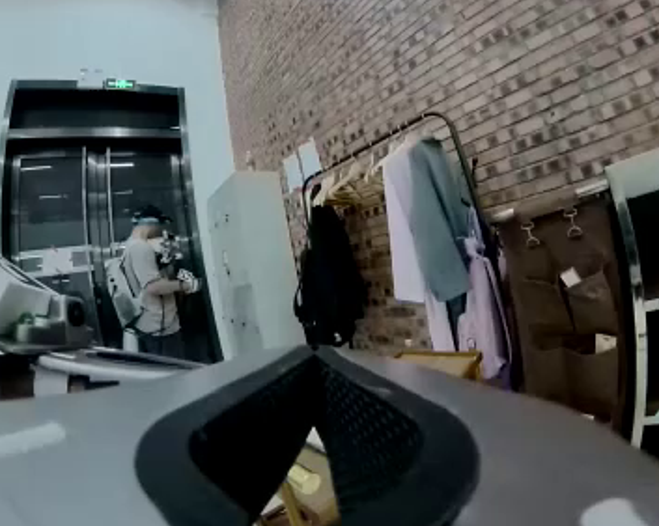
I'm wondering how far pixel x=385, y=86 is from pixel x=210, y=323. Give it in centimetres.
around 262.0 centimetres
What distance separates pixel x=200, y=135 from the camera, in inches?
around 109.5 inches
